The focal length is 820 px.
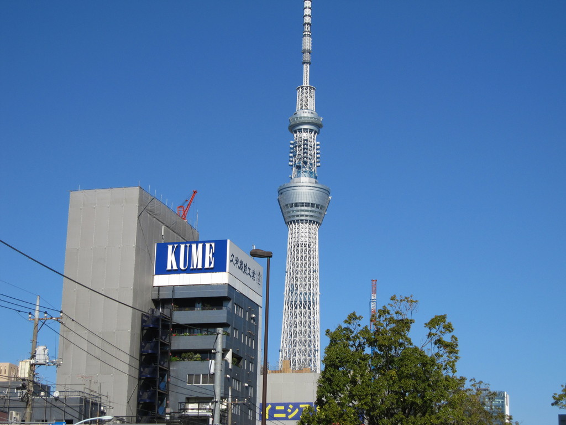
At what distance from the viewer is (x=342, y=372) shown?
173 ft

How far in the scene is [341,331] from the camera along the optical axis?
54.4 meters

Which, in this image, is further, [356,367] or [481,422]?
[481,422]

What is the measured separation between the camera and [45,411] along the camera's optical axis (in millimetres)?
74625

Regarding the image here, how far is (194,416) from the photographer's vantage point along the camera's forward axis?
7925 centimetres

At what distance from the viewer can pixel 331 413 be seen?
51969 millimetres

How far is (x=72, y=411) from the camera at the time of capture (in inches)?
2965

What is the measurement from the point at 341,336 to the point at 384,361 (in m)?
3.21

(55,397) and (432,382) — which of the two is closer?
(432,382)

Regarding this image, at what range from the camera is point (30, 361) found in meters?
54.0

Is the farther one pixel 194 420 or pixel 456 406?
pixel 194 420

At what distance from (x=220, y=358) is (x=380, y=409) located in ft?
41.6

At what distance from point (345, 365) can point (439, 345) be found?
20.7 ft

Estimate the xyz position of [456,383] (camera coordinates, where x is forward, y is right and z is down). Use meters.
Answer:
(52.34, 11.09, 10.92)

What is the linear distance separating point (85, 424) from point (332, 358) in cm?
2647

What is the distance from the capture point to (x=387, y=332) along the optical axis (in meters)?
53.8

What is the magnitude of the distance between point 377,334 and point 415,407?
5288 mm

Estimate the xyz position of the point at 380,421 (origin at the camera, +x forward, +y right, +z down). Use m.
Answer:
(51.12, 6.05, 13.01)

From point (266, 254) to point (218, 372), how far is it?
677 centimetres

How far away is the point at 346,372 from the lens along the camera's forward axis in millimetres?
52906

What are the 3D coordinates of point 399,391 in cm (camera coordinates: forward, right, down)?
(5191, 740, 1132)
